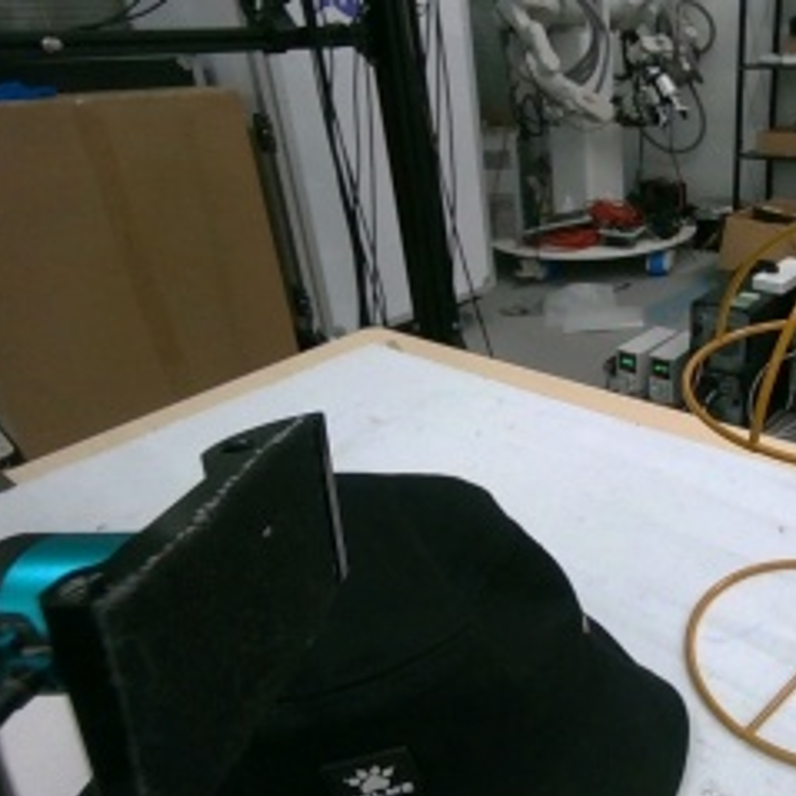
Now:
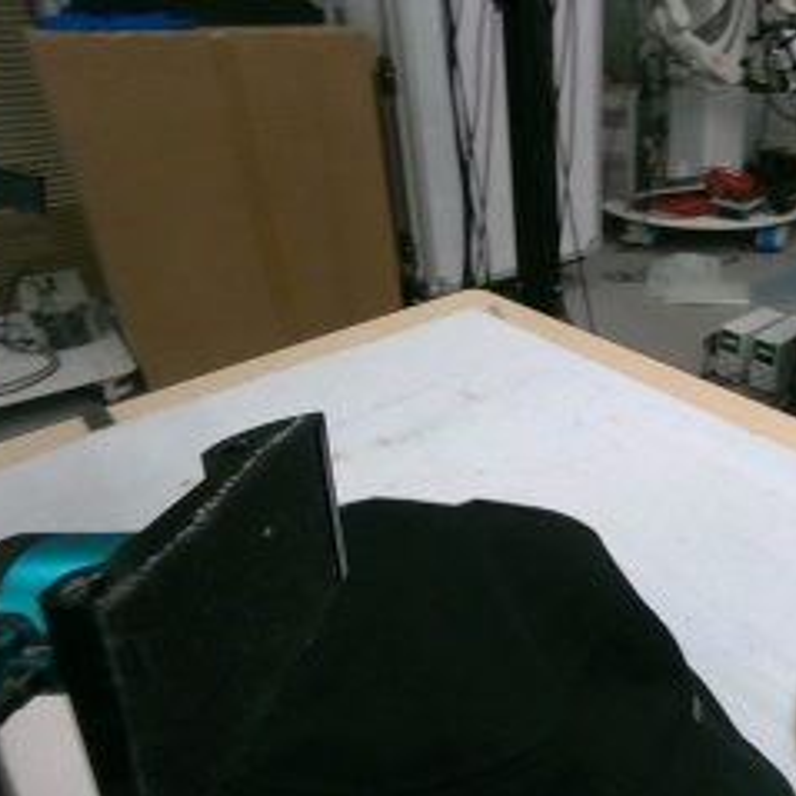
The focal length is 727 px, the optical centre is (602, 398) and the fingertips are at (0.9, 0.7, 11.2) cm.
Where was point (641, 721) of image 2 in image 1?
[536, 628]
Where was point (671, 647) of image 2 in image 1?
[558, 573]
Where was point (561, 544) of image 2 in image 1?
[459, 499]
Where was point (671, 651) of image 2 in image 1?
[558, 575]
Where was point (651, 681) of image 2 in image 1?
[543, 601]
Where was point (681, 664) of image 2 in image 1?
[567, 586]
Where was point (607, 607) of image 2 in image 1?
[501, 542]
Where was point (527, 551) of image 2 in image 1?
[430, 504]
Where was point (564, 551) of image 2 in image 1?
[462, 504]
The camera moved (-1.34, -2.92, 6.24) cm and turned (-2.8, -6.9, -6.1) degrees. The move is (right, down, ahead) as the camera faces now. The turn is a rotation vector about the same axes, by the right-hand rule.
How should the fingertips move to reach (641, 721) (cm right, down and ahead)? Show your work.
In image 1: (536, 628)
Lens distortion: small
With the camera's turn undone = (536, 628) rotated by (2.8, 6.9, 6.1) degrees = (602, 585)
Shift in y = 585 - 721 = -136 px
Pixels from centre = 585 - 398 = 187 px
Depth = (focal length · move down - pixels from centre · move ahead) / shift = (727 · (-2.92) - 187 · 6.24) / (-136) = (-2122.84 - 1166.88) / (-136) = -3289.72 / (-136) = 24.2 cm
Right of the camera = (x - centre x) · depth / focal length = (641 - 602) · 24.2 / 727 = 1.3 cm
Down from the camera = (y - centre y) · depth / focal length = (721 - 398) · 24.2 / 727 = 10.8 cm
Offset = (right, down, depth) - fingertips = (1.3, 10.8, 24.2) - (0.9, 0.7, 11.2) = (0.4, 10.1, 13.0) cm
Would the fingertips close on that exact spot? no
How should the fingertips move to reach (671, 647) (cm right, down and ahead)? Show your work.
In image 1: (558, 573)
Lens distortion: small
With the camera's turn undone = (558, 573) rotated by (2.8, 6.9, 6.1) degrees = (629, 535)
Shift in y = 535 - 647 = -112 px
Pixels from centre = 535 - 398 = 137 px
Depth = (focal length · move down - pixels from centre · move ahead) / shift = (727 · (-2.92) - 137 · 6.24) / (-112) = (-2122.84 - 854.88) / (-112) = -2977.72 / (-112) = 26.6 cm
Right of the camera = (x - centre x) · depth / focal length = (671 - 602) · 26.6 / 727 = 2.5 cm
Down from the camera = (y - centre y) · depth / focal length = (647 - 398) · 26.6 / 727 = 9.1 cm
Offset = (right, down, depth) - fingertips = (2.5, 9.1, 26.6) - (0.9, 0.7, 11.2) = (1.6, 8.4, 15.4) cm
Would the fingertips close on that exact spot? no
